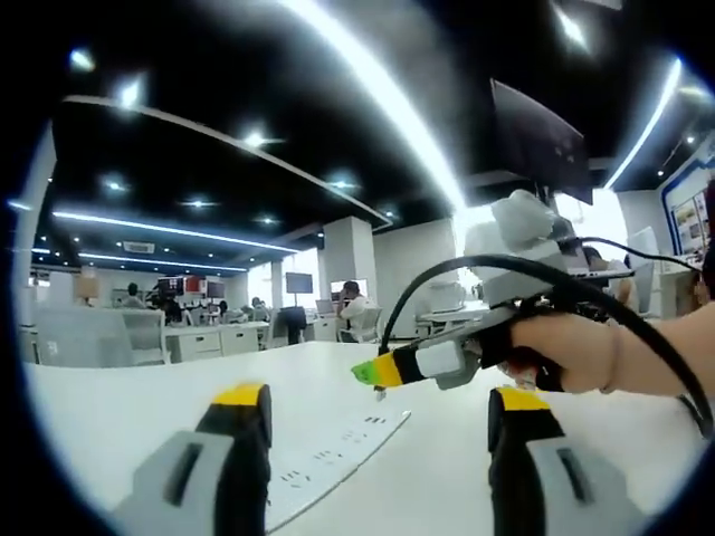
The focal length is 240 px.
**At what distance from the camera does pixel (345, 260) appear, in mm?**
approximately 4541 millimeters

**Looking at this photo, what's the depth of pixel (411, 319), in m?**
approximately 5.258 meters

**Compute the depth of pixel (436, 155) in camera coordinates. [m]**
approximately 2.630 meters

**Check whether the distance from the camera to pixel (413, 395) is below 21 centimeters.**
no

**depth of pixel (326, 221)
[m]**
approximately 5.090 meters

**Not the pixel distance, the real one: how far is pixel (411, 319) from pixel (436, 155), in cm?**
approximately 363.3 centimeters

